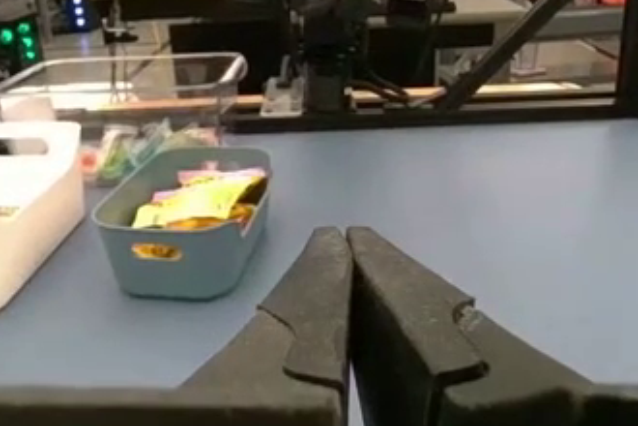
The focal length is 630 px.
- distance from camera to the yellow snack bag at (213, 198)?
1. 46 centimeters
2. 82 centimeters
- 1.
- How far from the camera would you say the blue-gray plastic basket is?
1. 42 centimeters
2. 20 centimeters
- 1.
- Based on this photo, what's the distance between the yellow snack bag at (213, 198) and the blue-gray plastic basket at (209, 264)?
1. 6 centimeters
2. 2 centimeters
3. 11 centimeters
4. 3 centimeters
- 1.
